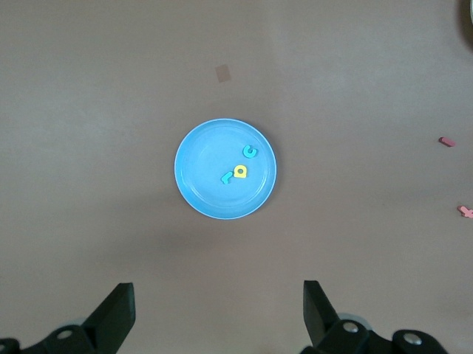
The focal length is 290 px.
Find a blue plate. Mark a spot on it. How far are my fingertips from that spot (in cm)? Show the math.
Where the fingertips would meet: pixel (220, 288), depth ≈ 16.4 cm
Blue plate: pixel (201, 171), depth ≈ 57.4 cm
Ahead = object depth - fingertip depth = 57.4 - 16.4 = 41.0 cm
Right of the fingertips ≈ -6.4 cm
Down from the fingertips ≈ -8.0 cm
Straight-line distance = √(ahead² + right² + down²) = √(41.0² + (-6.4)² + (-8.0)²) = 42.3 cm
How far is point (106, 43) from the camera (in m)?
0.543
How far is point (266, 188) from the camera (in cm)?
56.1
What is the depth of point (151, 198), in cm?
59.5
